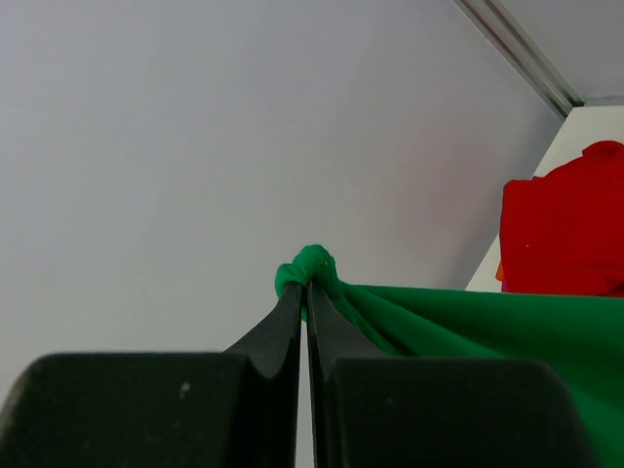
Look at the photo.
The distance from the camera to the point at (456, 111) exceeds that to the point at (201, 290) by 8 centimetres.
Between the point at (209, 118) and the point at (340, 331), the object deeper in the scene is the point at (209, 118).
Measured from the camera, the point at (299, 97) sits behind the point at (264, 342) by 41 centimetres.
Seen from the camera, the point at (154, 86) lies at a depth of 43 centimetres.
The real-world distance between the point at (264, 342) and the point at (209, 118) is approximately 42 centimetres.
